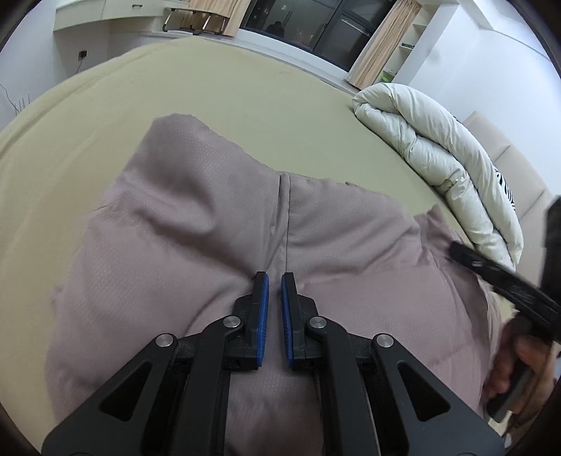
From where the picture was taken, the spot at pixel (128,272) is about 92 mm away.
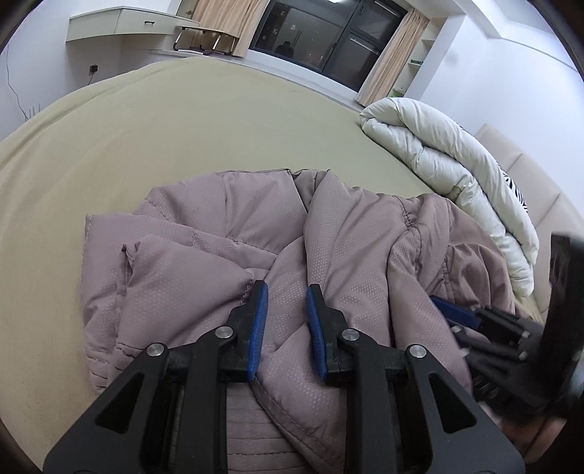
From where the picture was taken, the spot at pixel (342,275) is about 148 mm away.
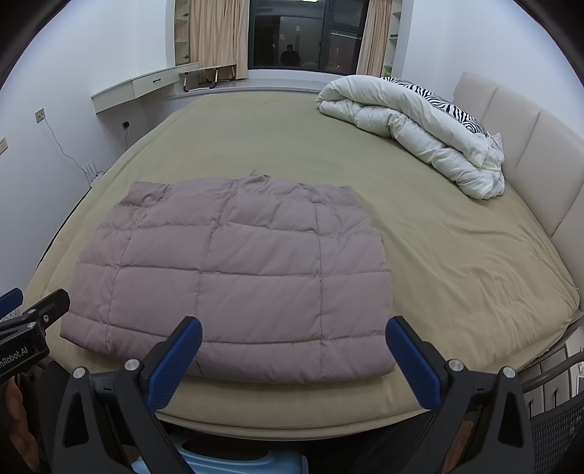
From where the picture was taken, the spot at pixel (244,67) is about 2123 mm away.
